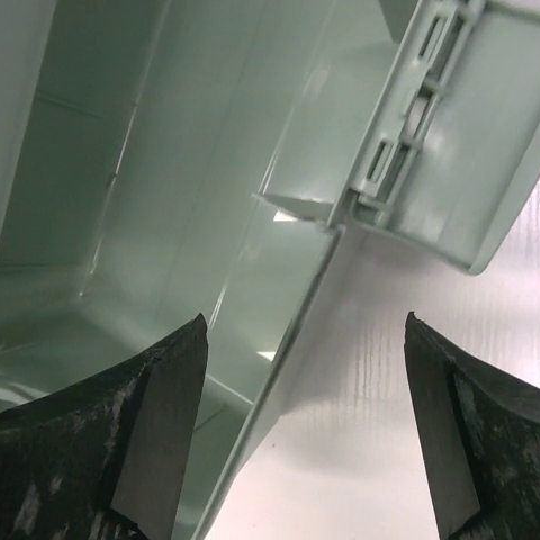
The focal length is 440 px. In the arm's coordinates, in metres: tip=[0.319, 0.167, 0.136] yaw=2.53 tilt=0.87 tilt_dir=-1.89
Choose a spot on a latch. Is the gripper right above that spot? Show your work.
Latch: pixel (488, 147)
Spot straight below the gripper: (379, 295)
Offset right in the picture ≈ 0.059 m
Offset up in the picture ≈ 0.061 m
Picture right, in the arm's axes = (cos(yaw), sin(yaw)) = (cos(2.53), sin(2.53)) = (-0.819, 0.574)
Picture up, in the arm's axes = (-sin(yaw), cos(yaw)) = (-0.574, -0.819)
Move = offset right · picture right + offset up · picture up = 0.059 · (-0.819, 0.574) + 0.061 · (-0.574, -0.819) = (-0.083, -0.016) m
Goal = tip + move = (0.319, 0.167) + (-0.083, -0.016) = (0.236, 0.151) m
Distance to move = √((-0.083)² + (-0.016)²) = 0.085 m
Lined up (within 0.02 m)? 0.085 ≥ 0.02, so no
